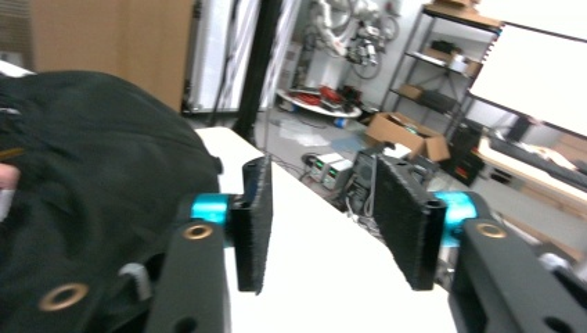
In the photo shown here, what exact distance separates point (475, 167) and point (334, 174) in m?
1.510

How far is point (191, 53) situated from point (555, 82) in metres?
1.989

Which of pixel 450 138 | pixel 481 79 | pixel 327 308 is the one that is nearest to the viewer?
pixel 327 308

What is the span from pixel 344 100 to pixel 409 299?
2887 mm

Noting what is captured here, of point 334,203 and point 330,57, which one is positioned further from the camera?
point 330,57

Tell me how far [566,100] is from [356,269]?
1.497 metres

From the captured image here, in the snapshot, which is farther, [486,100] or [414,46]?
[414,46]

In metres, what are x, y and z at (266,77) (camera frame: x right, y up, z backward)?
(-0.127, 0.442, -1.475)

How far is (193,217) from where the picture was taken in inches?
3.10

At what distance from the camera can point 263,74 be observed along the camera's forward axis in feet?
4.753

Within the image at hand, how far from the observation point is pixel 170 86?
1980 millimetres

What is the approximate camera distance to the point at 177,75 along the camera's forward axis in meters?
1.968

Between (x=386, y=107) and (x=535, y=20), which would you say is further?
(x=386, y=107)

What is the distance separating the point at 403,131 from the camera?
2.521m

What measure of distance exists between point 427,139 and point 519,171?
4.353 ft

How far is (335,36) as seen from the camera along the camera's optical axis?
2871 millimetres

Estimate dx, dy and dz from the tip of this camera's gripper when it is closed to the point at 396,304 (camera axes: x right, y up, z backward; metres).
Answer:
(0.138, -0.185, -0.309)

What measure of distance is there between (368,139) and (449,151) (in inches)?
28.97

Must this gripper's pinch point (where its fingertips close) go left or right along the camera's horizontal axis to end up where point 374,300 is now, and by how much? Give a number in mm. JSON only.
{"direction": "right", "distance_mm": 105}

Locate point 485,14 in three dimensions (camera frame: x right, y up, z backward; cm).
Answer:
(166.4, 131.5, -257.1)

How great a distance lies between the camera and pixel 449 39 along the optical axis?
2.922 meters

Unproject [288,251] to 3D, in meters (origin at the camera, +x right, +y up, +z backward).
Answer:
(-0.006, -0.127, -0.451)

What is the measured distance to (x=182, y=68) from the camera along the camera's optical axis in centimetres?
195.7

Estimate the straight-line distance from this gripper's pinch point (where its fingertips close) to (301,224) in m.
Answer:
0.413

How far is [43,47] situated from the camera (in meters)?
1.549

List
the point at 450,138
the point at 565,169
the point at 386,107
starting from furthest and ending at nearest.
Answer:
the point at 386,107 → the point at 450,138 → the point at 565,169

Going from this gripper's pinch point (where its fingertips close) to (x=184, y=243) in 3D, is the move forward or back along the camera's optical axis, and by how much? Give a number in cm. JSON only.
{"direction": "back", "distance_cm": 4.8}
